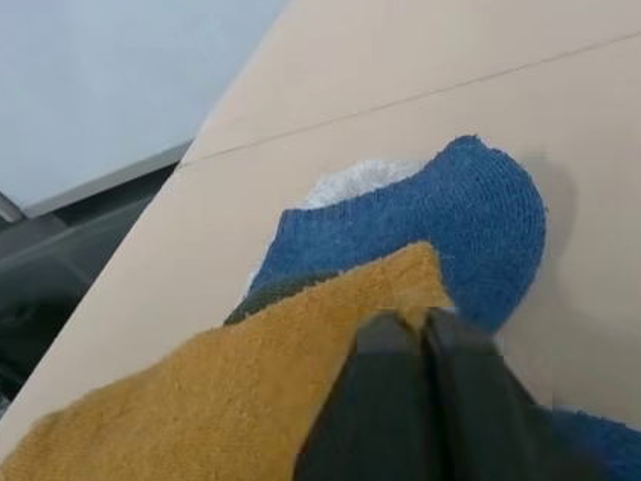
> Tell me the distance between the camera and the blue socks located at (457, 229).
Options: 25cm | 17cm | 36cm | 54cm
17cm
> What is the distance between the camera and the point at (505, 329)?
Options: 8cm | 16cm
16cm
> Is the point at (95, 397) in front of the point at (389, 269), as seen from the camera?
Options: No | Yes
No
